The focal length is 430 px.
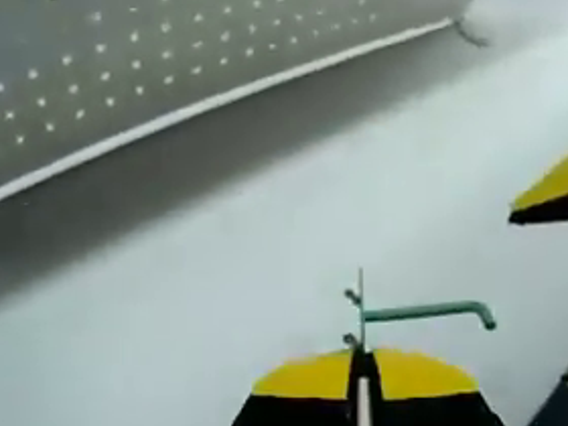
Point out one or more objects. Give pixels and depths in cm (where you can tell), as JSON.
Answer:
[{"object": "green hook assembly", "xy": [420, 311]}, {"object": "white table", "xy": [147, 301], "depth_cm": 28.6}]

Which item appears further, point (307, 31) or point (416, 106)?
point (416, 106)

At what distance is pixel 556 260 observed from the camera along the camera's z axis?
340 millimetres

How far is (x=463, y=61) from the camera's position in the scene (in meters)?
0.485

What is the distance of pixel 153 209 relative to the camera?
12.74 inches

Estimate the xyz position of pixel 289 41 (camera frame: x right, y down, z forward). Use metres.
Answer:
(0.002, -0.157, 0.376)

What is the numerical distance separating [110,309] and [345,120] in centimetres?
26.6

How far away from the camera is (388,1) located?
409 mm

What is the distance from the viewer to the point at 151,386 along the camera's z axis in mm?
256

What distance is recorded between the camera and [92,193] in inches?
12.67

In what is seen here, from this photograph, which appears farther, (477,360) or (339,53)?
(339,53)

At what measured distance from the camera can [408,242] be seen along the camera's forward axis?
337mm

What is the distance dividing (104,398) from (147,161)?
0.190m

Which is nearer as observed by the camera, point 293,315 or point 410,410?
point 410,410

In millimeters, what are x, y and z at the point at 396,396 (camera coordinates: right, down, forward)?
(22, 40, 84)

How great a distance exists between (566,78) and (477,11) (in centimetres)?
17.9

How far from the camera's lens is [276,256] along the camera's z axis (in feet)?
1.041

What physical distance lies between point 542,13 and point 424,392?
0.803 m
